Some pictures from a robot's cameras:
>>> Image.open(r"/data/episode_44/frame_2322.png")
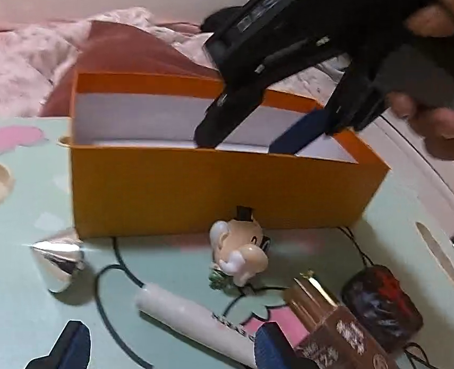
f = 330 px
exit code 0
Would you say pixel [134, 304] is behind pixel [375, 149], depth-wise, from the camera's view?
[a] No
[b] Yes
[a] No

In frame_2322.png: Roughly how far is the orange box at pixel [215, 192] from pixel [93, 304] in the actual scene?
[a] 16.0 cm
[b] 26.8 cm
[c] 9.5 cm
[c] 9.5 cm

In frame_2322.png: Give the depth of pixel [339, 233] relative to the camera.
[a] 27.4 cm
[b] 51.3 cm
[a] 27.4 cm

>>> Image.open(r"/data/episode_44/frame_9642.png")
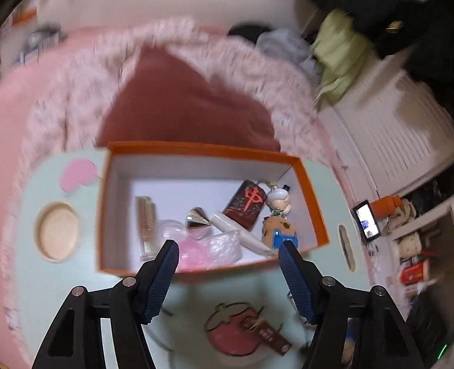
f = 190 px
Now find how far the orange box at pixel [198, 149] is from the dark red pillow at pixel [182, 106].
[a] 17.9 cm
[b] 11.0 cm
[b] 11.0 cm

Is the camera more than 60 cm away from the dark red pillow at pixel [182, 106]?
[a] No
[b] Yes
[a] No

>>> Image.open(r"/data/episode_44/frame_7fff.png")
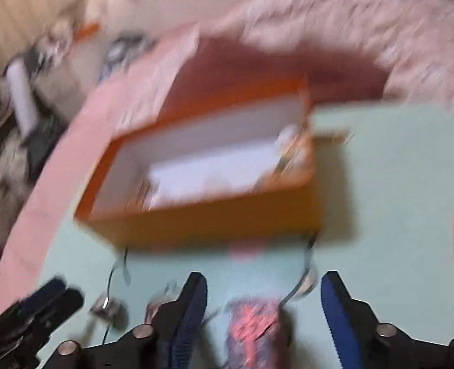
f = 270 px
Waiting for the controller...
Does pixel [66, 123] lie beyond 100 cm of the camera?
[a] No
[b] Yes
[b] Yes

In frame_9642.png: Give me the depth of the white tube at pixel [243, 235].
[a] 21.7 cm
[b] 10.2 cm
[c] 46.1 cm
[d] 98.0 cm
[a] 21.7 cm

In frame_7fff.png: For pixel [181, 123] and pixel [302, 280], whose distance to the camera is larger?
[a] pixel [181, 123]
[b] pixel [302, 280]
[a] pixel [181, 123]

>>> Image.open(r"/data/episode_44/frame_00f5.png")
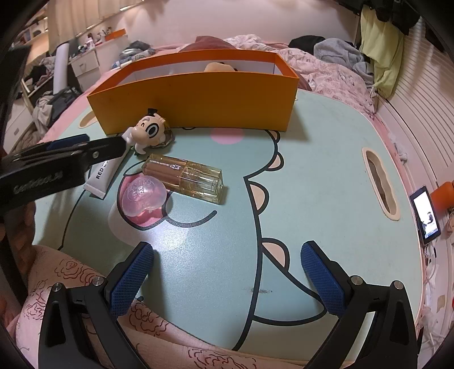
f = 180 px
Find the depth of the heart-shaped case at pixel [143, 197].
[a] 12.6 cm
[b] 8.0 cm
[a] 12.6 cm

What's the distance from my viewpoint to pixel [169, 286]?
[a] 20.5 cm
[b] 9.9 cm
[b] 9.9 cm

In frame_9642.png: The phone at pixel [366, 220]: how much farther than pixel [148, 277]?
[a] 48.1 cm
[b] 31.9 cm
[a] 48.1 cm

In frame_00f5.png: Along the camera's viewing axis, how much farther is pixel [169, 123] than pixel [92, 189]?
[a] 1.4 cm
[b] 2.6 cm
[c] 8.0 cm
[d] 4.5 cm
[d] 4.5 cm

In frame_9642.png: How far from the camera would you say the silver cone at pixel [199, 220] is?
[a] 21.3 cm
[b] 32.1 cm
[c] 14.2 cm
[a] 21.3 cm

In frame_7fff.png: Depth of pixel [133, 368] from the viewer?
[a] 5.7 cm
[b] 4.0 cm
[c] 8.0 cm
[a] 5.7 cm

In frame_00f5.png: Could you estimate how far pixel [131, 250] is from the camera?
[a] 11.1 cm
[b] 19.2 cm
[a] 11.1 cm

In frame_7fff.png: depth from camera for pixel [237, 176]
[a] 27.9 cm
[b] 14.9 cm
[a] 27.9 cm

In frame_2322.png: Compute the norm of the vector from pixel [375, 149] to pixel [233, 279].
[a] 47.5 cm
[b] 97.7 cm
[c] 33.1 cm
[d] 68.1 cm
[b] 97.7 cm

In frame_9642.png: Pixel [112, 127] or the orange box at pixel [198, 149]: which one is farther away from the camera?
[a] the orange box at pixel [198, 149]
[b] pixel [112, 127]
[b] pixel [112, 127]

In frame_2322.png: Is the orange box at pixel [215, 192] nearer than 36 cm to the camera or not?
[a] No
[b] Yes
[b] Yes

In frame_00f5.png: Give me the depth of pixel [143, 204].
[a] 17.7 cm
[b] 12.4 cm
[b] 12.4 cm

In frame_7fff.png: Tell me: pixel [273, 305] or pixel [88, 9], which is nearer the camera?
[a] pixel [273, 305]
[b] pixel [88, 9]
[a] pixel [273, 305]

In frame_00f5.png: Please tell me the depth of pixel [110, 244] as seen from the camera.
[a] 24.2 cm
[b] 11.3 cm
[b] 11.3 cm

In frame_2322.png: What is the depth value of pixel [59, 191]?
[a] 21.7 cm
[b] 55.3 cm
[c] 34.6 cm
[a] 21.7 cm

